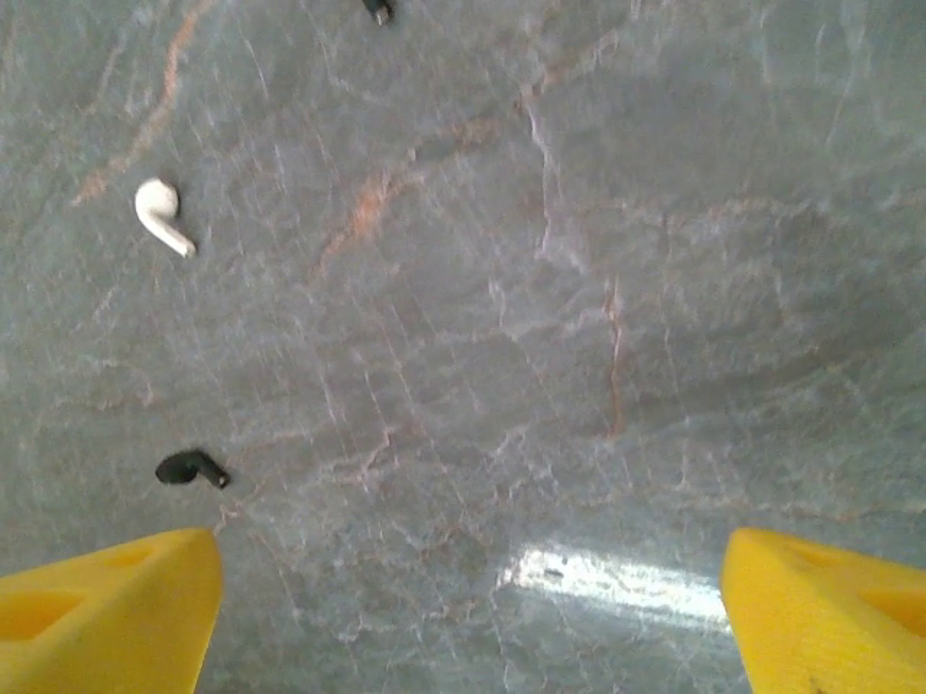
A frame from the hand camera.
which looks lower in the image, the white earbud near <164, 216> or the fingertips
The fingertips.
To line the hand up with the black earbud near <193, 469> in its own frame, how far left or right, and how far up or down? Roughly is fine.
121 millimetres to the left and 85 millimetres down.
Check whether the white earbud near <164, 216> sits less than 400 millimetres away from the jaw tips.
Yes.
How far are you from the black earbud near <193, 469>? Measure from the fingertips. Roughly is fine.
Around 195 millimetres.
